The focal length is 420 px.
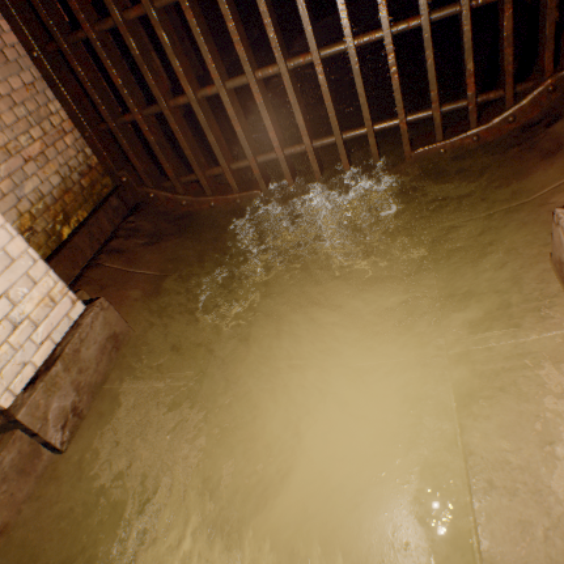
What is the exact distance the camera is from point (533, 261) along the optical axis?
2.44 m

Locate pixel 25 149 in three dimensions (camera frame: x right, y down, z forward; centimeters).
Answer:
(-213, -109, 383)

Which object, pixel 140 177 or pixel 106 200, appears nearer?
pixel 106 200

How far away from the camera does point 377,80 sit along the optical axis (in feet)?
22.9

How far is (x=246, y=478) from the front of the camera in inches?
88.6

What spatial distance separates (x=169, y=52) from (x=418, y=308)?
3040 mm

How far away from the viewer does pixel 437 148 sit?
3855mm

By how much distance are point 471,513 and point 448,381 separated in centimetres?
71

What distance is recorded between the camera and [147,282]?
3.89 meters

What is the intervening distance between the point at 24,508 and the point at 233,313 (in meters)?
1.80

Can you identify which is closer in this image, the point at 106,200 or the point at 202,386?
the point at 202,386

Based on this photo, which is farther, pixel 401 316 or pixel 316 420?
pixel 401 316

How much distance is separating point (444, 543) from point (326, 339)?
1436mm

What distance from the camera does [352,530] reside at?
6.01ft

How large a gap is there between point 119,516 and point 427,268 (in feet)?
8.12

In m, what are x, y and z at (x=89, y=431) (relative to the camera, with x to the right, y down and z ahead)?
(-1.21, 0.96, 2.74)

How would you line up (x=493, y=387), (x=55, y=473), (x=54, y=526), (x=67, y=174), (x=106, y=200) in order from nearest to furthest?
(x=493, y=387)
(x=54, y=526)
(x=55, y=473)
(x=67, y=174)
(x=106, y=200)

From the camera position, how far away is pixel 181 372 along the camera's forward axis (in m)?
2.93

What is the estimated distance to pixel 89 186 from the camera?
174 inches

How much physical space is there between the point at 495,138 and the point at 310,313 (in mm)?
2366

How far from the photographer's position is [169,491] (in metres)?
2.38

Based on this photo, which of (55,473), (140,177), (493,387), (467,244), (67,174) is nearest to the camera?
(493,387)

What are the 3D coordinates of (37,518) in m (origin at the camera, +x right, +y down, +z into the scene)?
(-1.32, 1.30, 2.34)
